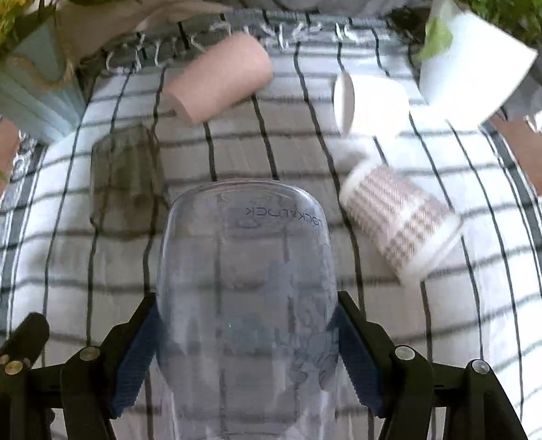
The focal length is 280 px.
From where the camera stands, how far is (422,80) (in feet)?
1.02

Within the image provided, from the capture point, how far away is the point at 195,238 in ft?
0.34

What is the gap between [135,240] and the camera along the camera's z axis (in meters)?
0.24

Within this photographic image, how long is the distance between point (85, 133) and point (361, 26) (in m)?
0.42

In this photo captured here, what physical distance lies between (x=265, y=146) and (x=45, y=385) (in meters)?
0.26

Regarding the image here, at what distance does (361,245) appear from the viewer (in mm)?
234

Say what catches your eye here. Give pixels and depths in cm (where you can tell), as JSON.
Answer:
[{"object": "checked cloth", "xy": [473, 320], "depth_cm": 20.0}, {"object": "white plant pot", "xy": [473, 62]}, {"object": "dark glass", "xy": [127, 181]}, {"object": "sunflower pot", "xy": [30, 94], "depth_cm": 21.5}, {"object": "patterned cup", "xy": [400, 218], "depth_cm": 18.4}, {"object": "white cup", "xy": [370, 103], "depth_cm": 23.4}]

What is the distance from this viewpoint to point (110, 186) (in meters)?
0.24

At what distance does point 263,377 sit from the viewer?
0.279 ft

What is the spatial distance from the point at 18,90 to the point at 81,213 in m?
0.17

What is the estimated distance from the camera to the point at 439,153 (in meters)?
0.28

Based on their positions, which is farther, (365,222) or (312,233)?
(365,222)

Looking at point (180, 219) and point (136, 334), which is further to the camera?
point (180, 219)

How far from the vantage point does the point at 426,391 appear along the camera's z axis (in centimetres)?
5.8

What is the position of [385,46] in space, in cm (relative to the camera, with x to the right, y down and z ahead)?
(18.1, -26.2, 35.1)

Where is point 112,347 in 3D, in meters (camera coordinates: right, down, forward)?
(-0.048, 0.040, 0.072)

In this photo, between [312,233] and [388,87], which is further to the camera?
[388,87]

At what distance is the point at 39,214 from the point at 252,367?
0.32 m
